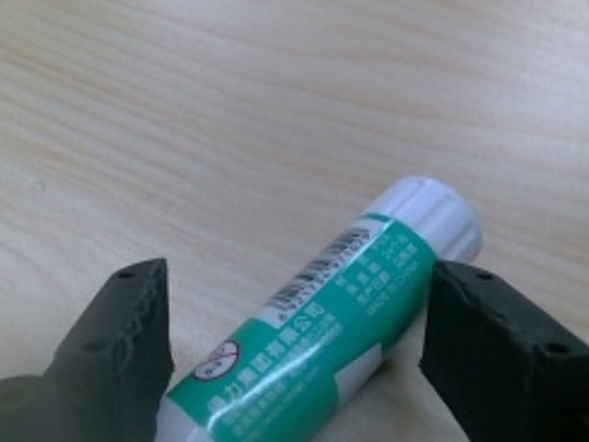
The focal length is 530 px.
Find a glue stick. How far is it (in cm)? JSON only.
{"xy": [259, 397], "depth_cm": 9.8}
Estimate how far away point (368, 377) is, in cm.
11.2
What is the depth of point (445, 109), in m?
0.159
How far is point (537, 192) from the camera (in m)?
0.146
